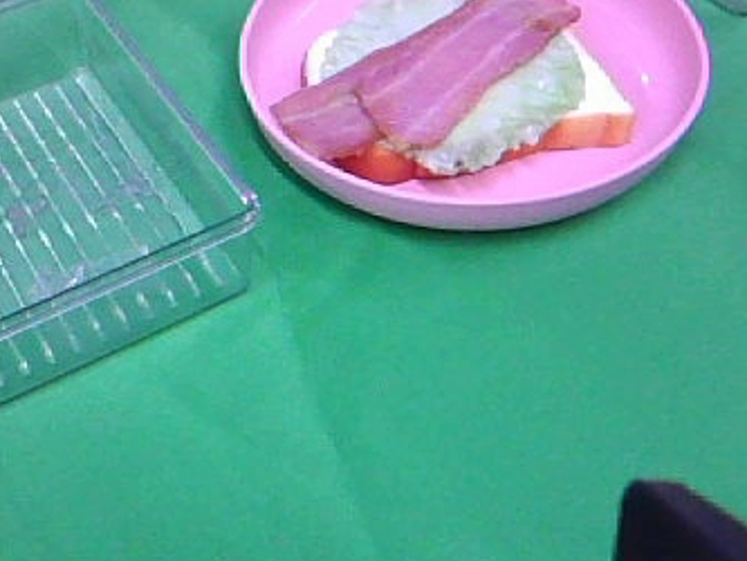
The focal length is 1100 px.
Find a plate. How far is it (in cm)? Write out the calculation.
Position in the image: (638, 25)
Edges: (241, 70), (707, 70)
Size in pixels = 707 - 241 = 466 px
Actual size: about 20.7 cm
Distance = focal length * actual size / size in pixels = 1100 * 20.7 / 466 = 48.9 cm
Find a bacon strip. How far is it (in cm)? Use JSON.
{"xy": [404, 97], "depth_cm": 48.9}
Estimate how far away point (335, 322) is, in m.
0.452
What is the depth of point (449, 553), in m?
0.383
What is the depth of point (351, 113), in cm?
48.6
